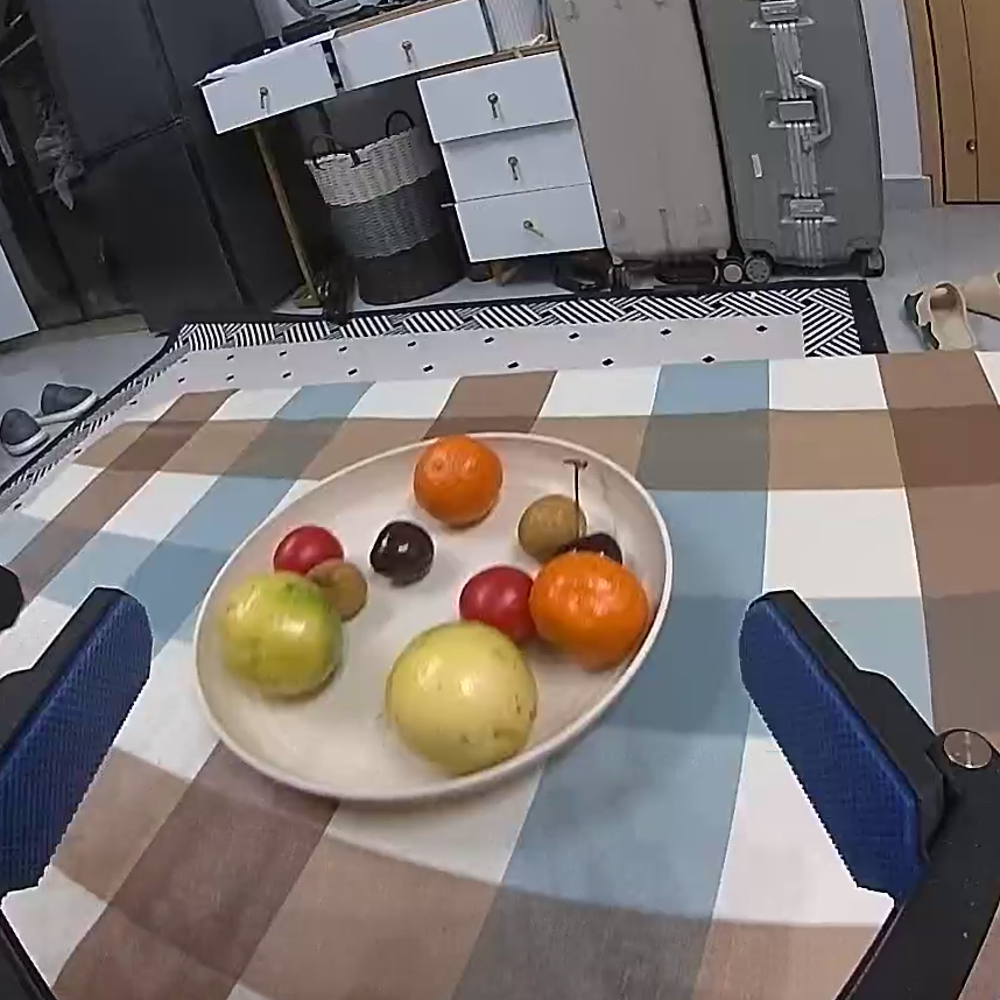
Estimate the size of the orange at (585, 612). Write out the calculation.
True size ≈ 3.5 cm
Edge pixels: (560, 648), (619, 564)
Size in the image = √((619 − 560)² + (648 − 564)²) = 103 px
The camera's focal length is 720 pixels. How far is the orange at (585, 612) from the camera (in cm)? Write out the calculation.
Distance from the camera = focal length × true size ÷ size in the image = 720 × 3.5 ÷ 103 = 24.5 cm
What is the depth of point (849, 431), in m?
0.315
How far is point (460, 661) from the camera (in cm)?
21.1
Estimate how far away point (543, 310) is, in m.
1.616
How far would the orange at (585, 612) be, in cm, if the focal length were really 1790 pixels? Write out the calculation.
Distance from the camera = focal length × true size ÷ size in the image = 1790 × 3.5 ÷ 103 = 60.8 cm
